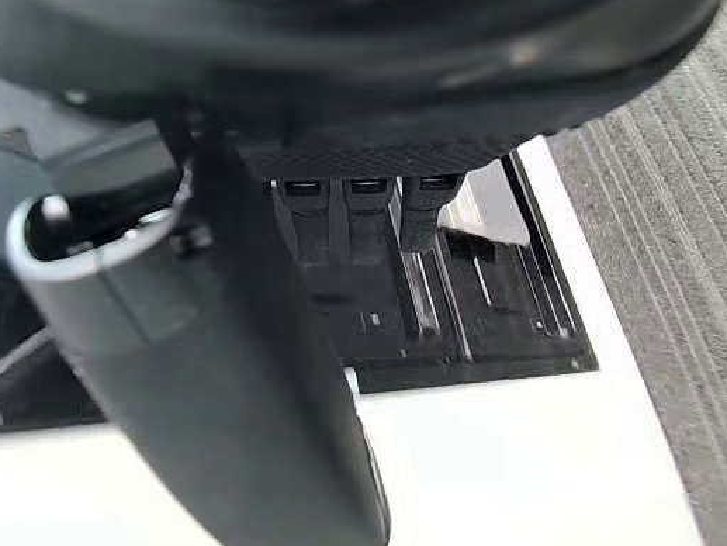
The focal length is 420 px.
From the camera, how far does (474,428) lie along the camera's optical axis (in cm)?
31.4

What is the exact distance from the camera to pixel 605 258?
620 millimetres

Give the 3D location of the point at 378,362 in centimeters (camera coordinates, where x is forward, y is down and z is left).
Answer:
(28.2, 6.0, -1.0)

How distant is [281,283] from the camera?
2.37 inches

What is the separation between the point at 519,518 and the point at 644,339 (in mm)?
382

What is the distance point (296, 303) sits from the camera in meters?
0.063

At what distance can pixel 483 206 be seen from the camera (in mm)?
447

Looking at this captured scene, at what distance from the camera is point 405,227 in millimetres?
150

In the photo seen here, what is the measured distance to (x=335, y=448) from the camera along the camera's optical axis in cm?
7.1

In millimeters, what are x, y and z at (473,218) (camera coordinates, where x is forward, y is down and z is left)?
(426, -52, -106)

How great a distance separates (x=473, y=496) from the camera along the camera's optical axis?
0.284m

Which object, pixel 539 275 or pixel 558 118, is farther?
pixel 539 275

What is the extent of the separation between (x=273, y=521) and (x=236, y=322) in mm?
39

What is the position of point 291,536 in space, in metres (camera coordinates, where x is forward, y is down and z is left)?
(0.071, 0.046, 0.013)

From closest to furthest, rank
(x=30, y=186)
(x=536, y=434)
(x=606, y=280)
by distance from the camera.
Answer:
(x=30, y=186), (x=536, y=434), (x=606, y=280)

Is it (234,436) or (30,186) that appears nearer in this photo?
(234,436)

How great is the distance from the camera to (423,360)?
30.9 cm

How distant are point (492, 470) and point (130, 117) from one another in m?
0.329

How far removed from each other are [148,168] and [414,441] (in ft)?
0.856

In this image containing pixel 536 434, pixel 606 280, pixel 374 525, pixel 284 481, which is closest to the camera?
pixel 284 481

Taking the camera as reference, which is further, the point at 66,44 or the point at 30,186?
the point at 30,186

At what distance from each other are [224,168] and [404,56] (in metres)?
0.025

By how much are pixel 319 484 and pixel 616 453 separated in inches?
18.54
